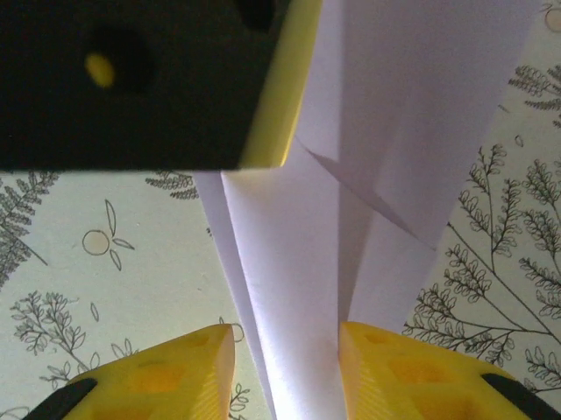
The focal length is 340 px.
* **the spot at pixel (37, 198) camera depth (inches):** 4.3
* **the spot at pixel (415, 353) camera distance (inches):** 2.8
* **the spot at pixel (291, 171) distance from the spot at pixel (442, 60) (inches):** 2.6
* **viewer distance to the spot at pixel (442, 60) (inches):** 4.7
* **lens-to-spot at pixel (291, 171) distance (inches):** 4.4
* **lens-to-spot at pixel (263, 316) distance (inches):** 4.2
